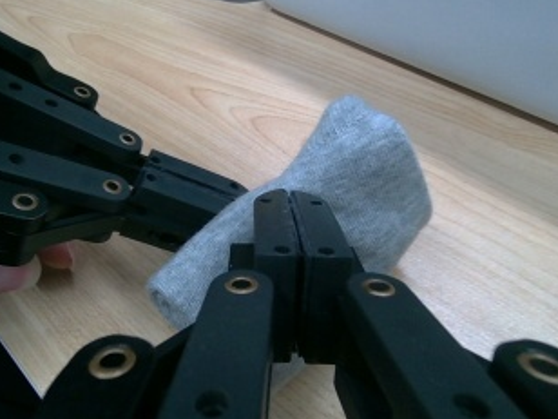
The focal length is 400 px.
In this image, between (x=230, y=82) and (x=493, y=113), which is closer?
(x=493, y=113)

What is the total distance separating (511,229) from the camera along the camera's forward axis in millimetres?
143

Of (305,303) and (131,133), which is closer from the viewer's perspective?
(305,303)

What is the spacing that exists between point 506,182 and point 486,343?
0.219 feet

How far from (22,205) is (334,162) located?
73 mm

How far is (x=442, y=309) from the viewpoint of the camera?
127 millimetres

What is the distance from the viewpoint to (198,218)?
119 mm

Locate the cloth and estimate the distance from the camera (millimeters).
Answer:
(365,164), 89 millimeters

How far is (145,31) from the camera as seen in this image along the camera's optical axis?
25.8 cm

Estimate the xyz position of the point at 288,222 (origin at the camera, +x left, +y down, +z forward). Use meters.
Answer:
(-0.002, 0.003, 0.082)

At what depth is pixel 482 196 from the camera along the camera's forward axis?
0.152 m

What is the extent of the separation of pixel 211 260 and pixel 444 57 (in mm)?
152

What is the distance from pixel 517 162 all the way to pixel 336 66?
0.100m

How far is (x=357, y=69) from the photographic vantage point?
20.9 centimetres

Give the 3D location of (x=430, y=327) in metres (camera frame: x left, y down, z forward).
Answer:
(-0.023, 0.018, 0.061)

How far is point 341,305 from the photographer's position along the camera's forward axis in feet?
0.238

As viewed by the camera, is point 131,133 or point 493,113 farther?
point 493,113

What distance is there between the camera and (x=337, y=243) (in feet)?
0.240
